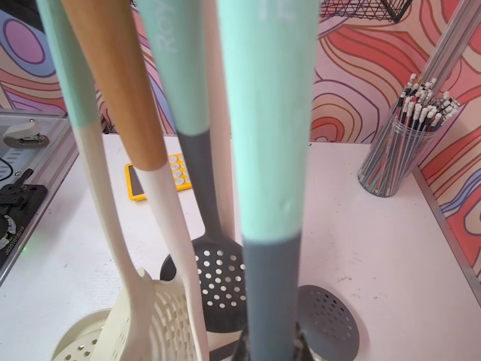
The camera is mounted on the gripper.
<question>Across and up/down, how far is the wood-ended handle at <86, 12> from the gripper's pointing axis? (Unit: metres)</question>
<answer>It's 0.056 m to the left and 0.100 m up in the gripper's frame.</answer>
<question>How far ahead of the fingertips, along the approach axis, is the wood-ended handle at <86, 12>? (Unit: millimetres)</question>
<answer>Estimated 28 mm.</answer>
